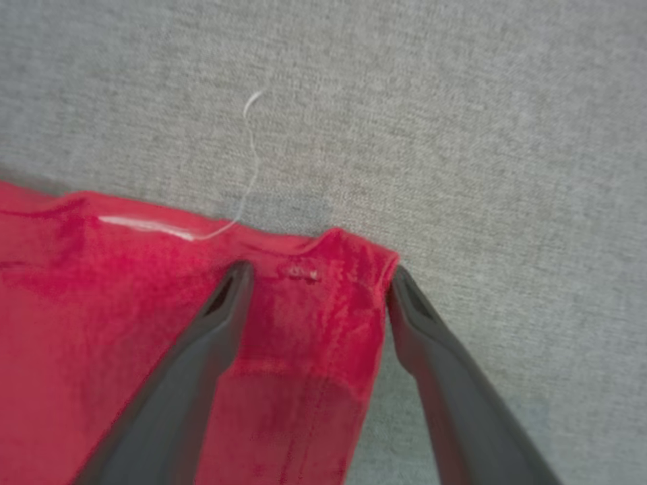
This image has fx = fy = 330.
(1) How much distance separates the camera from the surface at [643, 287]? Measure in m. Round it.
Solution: The estimated depth of the surface at [643, 287] from the camera is 0.12 m.
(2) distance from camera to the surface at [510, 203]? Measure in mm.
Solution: The surface at [510, 203] lies at roughly 108 mm from the camera.
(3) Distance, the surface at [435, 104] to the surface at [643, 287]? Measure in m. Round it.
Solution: A string stretched from the surface at [435, 104] to the surface at [643, 287] would measure 0.10 m.
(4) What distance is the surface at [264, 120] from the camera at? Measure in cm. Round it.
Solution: In this image, the depth of the surface at [264, 120] is roughly 10 cm.
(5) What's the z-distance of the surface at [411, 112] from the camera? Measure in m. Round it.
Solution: The z-distance from the camera to the surface at [411, 112] is 0.10 m.
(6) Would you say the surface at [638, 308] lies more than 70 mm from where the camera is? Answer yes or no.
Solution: yes
